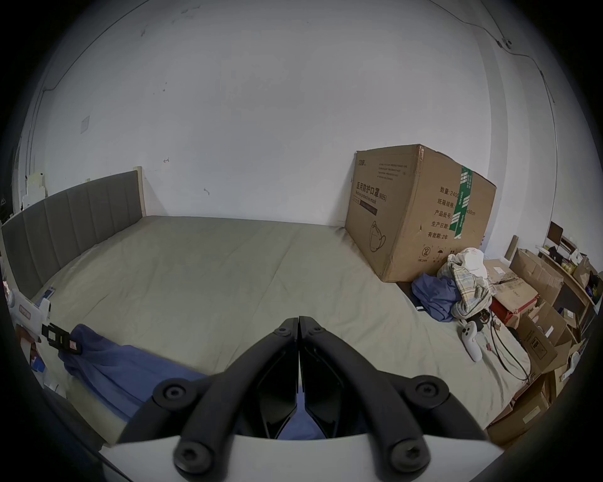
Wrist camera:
Give me the range from the camera to point (183, 195). Answer in inches. Answer in JSON.
Answer:
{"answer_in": 40.6}
How far into the scene is point (192, 376), counting from the camera? Answer in inches. Answer in JSON.
Answer:
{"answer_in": 9.2}
Measure how far point (192, 376) and point (198, 164) are from each other. Answer in inches. Answer in JSON.
Answer:
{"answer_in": 45.0}
How far is point (183, 195) located from point (251, 216)? Answer in inches. Answer in JSON.
Answer:
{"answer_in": 20.4}
From where the camera is, is point (432, 251) the more distant one compared to point (353, 243)? Answer in JSON.
Answer:
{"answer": false}
Need to know how much deeper point (198, 164) is than point (404, 195). Answer in inches. Answer in JSON.
Answer:
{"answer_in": 17.3}
